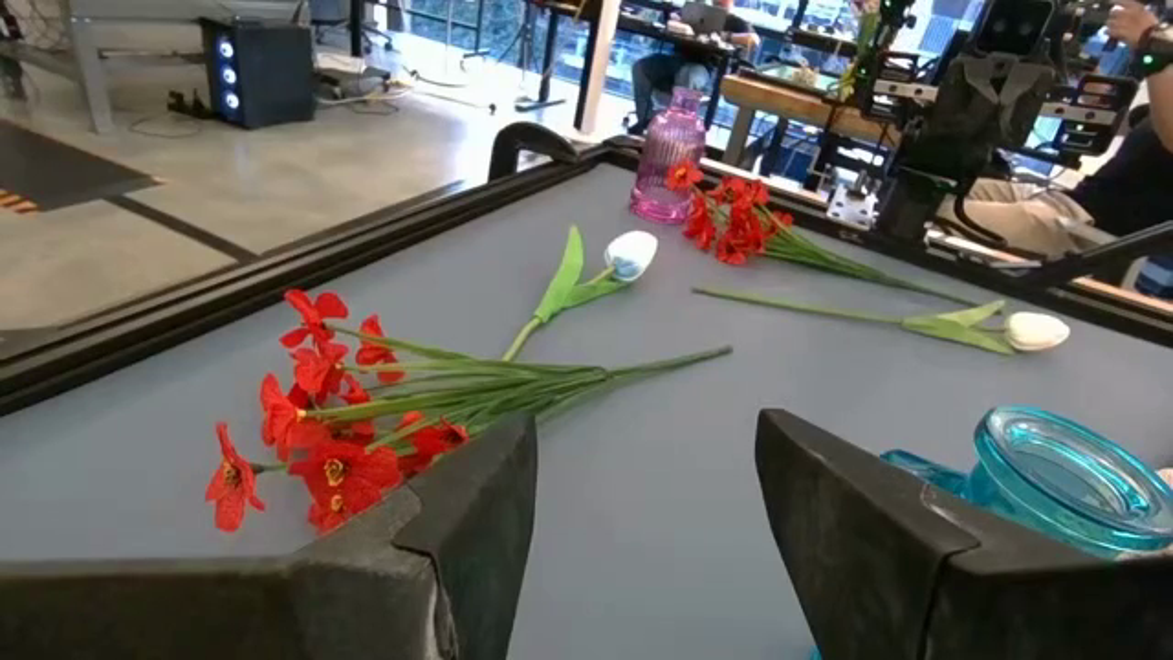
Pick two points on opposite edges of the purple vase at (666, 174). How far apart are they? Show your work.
Real span ≈ 13.1 cm
Endpoints: (655, 220), (687, 90)
Apparent span = √((687 - 655)² + (220 - 90)²) = 134 px
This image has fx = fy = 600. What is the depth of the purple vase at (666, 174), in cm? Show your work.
Distance = focal length × real span / apparent span = 600 × 13.1 / 134 = 58.7 cm
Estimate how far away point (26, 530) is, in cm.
20.9
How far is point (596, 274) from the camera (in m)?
0.482
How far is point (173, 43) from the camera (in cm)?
330.0
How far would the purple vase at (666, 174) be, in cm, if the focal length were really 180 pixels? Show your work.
Distance = focal length × real span / apparent span = 180 × 13.1 / 134 = 17.6 cm
